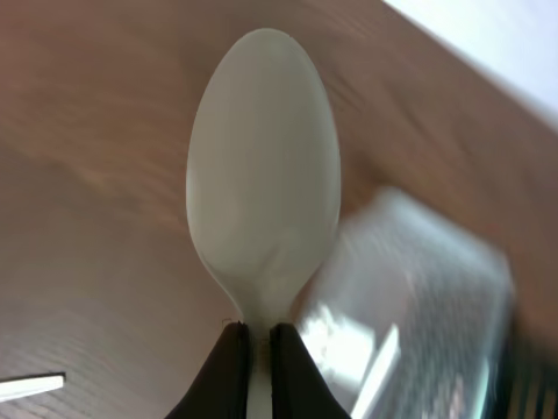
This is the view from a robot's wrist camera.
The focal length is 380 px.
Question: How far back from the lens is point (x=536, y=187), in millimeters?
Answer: 474 millimeters

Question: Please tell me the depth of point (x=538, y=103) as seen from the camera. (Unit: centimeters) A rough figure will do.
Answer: 50 centimeters

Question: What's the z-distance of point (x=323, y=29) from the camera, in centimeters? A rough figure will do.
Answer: 42 centimeters

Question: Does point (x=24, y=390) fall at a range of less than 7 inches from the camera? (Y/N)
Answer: N

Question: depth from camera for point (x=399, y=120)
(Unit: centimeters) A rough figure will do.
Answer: 42 centimeters

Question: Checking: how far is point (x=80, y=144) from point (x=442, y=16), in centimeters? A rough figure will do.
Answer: 41 centimeters

